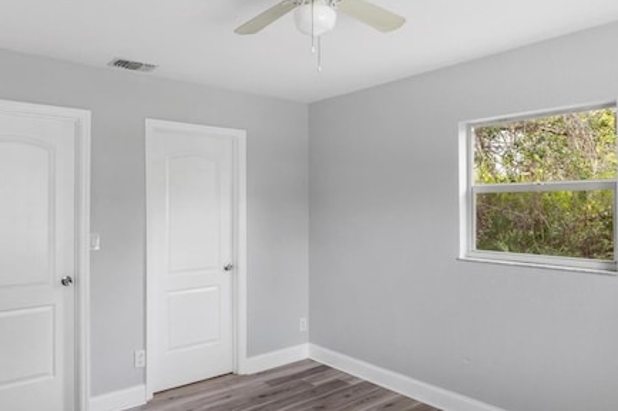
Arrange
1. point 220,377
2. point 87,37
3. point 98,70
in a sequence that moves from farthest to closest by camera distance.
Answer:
point 220,377 → point 98,70 → point 87,37

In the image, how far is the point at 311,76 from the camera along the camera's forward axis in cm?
353

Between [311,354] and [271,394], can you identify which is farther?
[311,354]

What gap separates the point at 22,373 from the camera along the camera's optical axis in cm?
285

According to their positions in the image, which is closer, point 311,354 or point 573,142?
point 573,142

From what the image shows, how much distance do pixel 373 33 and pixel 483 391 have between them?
2407 millimetres

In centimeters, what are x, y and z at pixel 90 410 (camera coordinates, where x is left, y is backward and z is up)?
(150, -304, -141)

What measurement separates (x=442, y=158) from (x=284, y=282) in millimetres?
1811

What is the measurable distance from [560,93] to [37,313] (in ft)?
11.6

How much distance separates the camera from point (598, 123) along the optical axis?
2.78 m

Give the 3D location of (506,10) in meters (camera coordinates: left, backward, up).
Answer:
(-0.99, -2.44, 0.99)

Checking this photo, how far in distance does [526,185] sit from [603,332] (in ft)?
3.14

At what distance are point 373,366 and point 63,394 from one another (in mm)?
2353

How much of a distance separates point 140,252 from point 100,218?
387mm

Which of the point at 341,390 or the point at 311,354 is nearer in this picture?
the point at 341,390

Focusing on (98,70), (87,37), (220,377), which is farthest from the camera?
(220,377)

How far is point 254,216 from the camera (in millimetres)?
4048

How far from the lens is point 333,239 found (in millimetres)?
4188

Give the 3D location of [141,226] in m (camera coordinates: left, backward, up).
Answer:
(1.25, -3.34, -0.16)

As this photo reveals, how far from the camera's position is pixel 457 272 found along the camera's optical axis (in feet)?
10.8

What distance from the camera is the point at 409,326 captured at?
358cm

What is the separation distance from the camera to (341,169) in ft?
13.5

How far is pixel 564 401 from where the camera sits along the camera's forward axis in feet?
9.05
